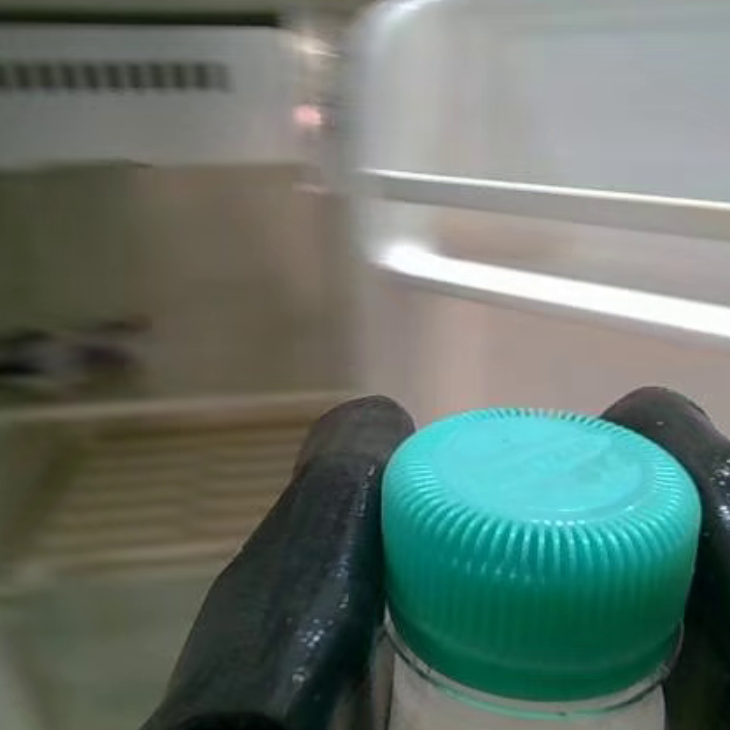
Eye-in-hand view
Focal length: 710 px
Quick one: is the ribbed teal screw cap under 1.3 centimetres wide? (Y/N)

N

